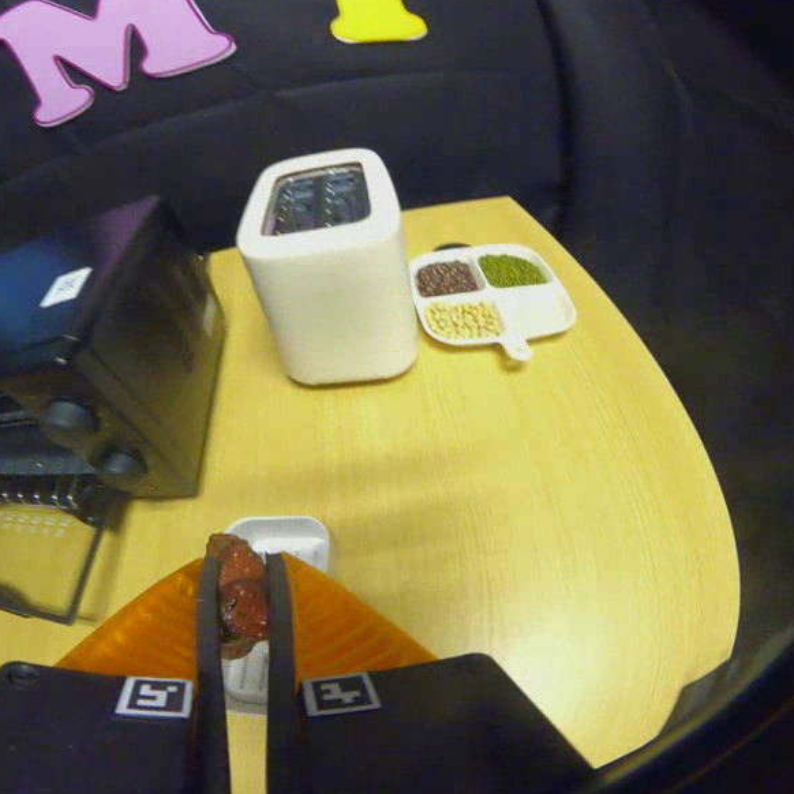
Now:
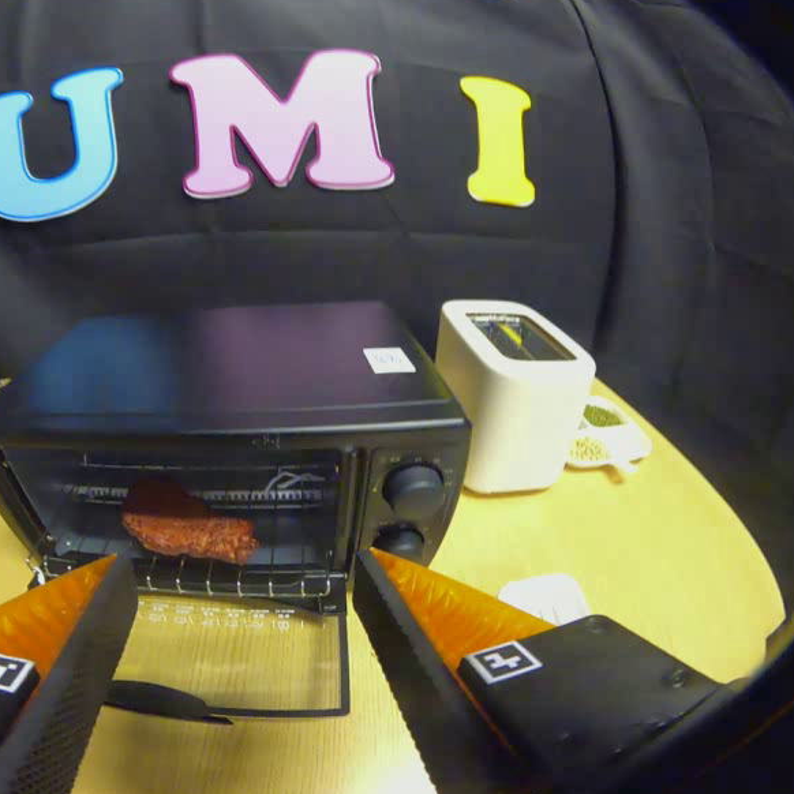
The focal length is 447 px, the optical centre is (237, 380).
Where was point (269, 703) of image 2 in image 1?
[69, 596]
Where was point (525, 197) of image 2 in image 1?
[414, 30]
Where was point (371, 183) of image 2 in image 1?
[213, 58]
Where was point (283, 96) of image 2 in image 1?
[91, 13]
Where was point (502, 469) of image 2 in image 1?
[316, 361]
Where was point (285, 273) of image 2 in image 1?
[158, 167]
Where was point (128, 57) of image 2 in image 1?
out of view
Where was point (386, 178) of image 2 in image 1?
[227, 48]
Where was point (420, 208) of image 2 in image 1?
[280, 65]
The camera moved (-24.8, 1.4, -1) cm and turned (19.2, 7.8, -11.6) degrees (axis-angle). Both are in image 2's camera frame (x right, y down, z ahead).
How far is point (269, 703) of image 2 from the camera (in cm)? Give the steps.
Same point in image 1: (69, 596)
Lens distortion: too large to triangulate
Estimated depth ≈ 22.2 cm
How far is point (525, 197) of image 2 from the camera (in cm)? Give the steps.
Same point in image 1: (414, 30)
Lens distortion: too large to triangulate
Estimated depth ≈ 64.5 cm
